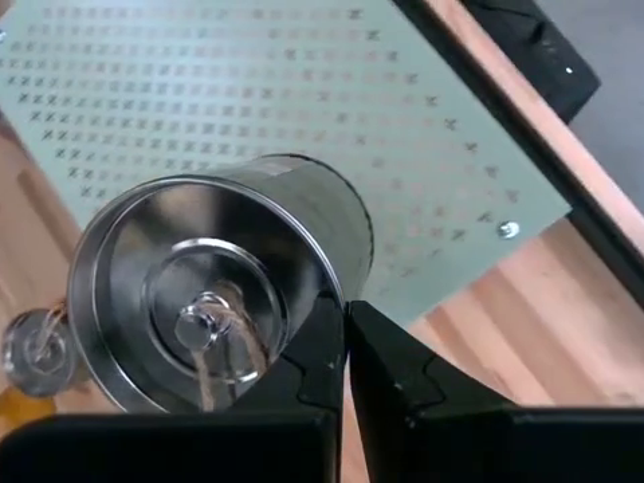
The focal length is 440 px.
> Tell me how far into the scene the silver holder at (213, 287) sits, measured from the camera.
118mm
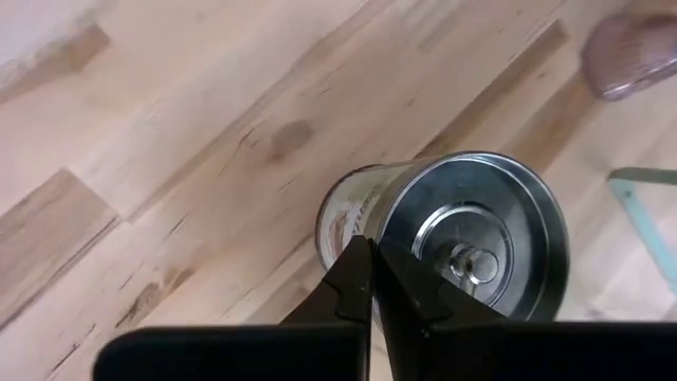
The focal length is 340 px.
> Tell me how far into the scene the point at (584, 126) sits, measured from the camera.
288mm
